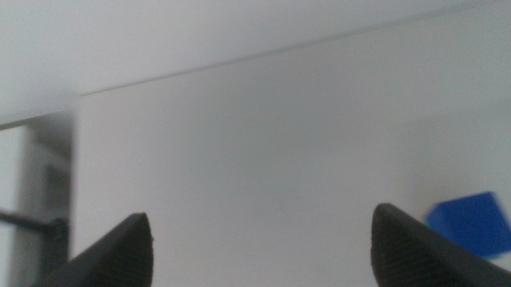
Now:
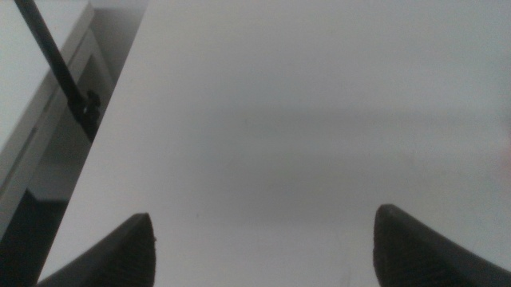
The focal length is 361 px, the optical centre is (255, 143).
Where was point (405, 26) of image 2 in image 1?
[311, 105]
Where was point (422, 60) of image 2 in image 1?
[328, 153]
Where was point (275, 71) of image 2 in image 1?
[194, 195]
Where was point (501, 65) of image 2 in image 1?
[402, 142]
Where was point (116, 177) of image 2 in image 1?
out of view
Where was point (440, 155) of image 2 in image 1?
[341, 276]
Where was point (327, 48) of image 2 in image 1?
[240, 153]
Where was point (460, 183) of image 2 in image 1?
out of view
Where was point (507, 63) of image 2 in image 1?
[408, 137]
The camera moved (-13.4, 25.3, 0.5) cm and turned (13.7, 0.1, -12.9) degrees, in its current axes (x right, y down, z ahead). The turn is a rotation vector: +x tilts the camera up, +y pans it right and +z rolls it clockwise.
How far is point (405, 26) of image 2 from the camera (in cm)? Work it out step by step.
Same point in image 1: (311, 105)
Lens distortion: small
Without the rotation = (311, 105) rotated by (-13.7, -0.1, 12.9) degrees = (308, 205)
Shift in y = 205 − 26 = 179 px
Pixels from centre = 205 − 143 = 62 px
Depth = (focal length × move down − pixels from centre × move ahead) / shift = (361 × 25.3 − 62 × 0.5) / 179 = (9133.3 − 31) / 179 = 9102.3 / 179 = 50.9 cm
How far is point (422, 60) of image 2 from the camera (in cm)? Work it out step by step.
Same point in image 1: (328, 153)
Lens distortion: small
Without the rotation = (328, 153) rotated by (-13.7, -0.1, 12.9) degrees = (316, 258)
Shift in y = 258 − 60 = 198 px
Pixels from centre = 258 − 143 = 115 px
Depth = (focal length × move down − pixels from centre × move ahead) / shift = (361 × 25.3 − 115 × 0.5) / 198 = (9133.3 − 57.5) / 198 = 9075.8 / 198 = 45.8 cm
